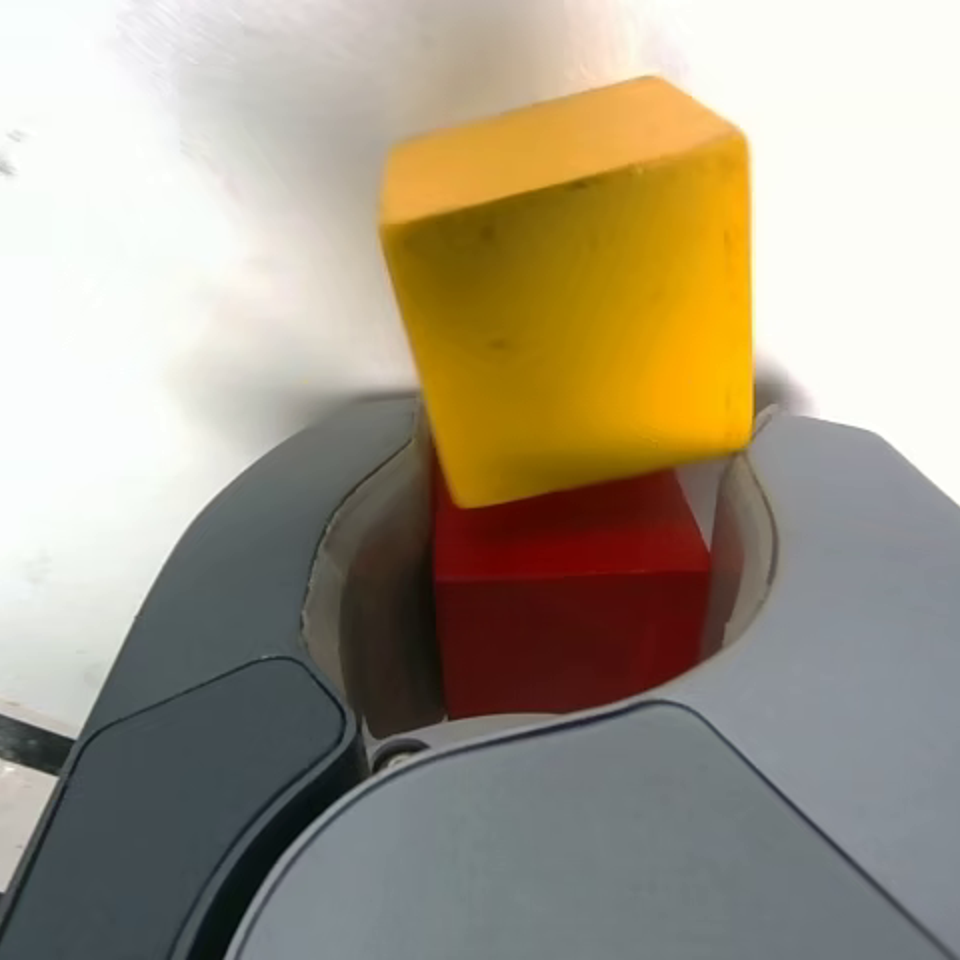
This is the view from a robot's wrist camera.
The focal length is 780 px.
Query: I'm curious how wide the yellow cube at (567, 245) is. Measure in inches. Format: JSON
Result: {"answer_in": 1.5}
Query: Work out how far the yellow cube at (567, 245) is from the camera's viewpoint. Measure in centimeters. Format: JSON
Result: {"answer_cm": 8.6}
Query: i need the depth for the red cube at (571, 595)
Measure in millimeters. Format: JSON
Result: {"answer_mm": 109}
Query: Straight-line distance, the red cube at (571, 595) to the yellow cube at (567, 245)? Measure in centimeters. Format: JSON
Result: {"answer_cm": 4.8}
